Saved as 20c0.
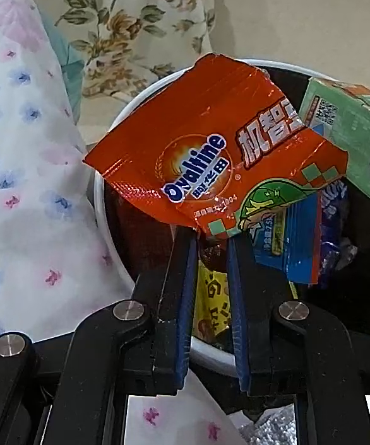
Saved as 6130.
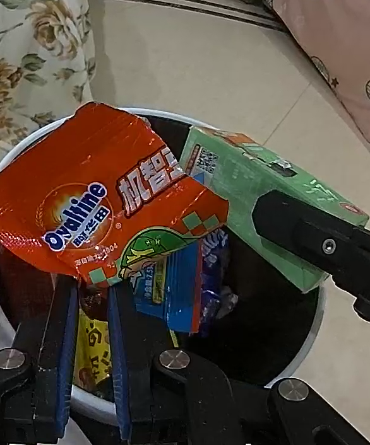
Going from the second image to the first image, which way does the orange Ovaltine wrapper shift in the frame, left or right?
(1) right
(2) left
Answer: (1) right
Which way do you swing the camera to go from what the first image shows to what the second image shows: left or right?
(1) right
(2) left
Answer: (1) right
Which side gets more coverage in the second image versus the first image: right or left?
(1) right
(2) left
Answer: (1) right
